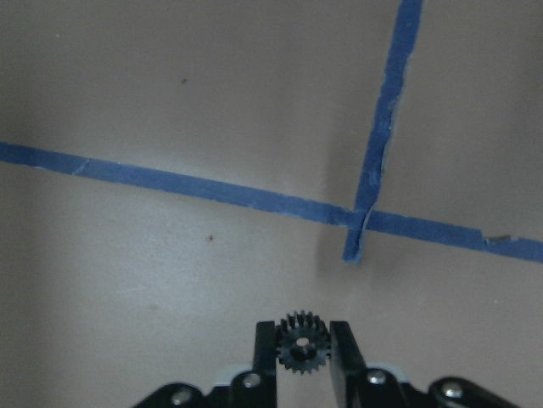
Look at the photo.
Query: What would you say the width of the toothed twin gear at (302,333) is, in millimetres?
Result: 19
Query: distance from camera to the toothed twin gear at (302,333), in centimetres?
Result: 14.4
